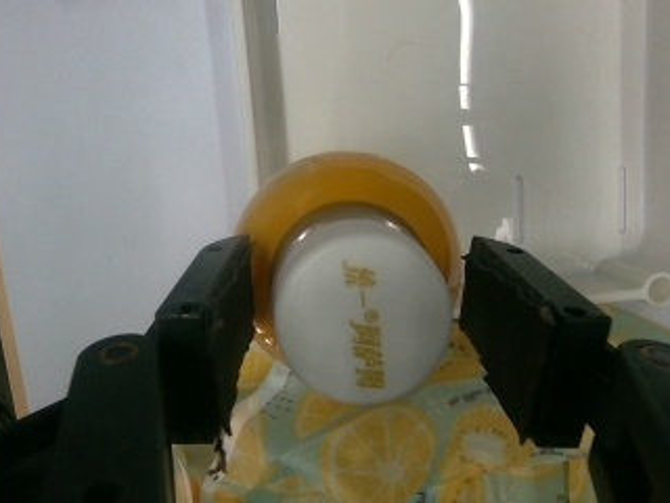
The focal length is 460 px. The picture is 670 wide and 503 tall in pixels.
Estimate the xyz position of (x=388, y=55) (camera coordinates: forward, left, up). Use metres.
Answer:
(0.226, -0.026, 0.097)

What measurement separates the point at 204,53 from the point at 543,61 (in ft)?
0.555

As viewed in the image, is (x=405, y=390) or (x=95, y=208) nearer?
(x=405, y=390)

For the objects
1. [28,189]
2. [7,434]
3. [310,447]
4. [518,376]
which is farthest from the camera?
[28,189]

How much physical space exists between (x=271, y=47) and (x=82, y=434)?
0.209 metres

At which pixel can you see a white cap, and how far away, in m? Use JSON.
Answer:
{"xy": [359, 315], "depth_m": 0.090}

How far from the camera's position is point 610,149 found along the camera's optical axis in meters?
0.239

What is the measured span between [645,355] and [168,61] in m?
0.228

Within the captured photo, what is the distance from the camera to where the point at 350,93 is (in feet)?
0.747

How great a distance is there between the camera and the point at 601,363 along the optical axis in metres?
0.076

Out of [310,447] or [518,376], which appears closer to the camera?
[518,376]

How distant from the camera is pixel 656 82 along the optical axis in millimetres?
229

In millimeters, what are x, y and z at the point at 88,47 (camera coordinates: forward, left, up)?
(219, 122, 101)

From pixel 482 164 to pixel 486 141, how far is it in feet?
0.038

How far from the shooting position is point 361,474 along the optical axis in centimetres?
16.9

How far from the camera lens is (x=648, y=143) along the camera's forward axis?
0.237 m

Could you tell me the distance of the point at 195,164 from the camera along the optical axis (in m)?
0.230

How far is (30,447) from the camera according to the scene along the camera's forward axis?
0.062m
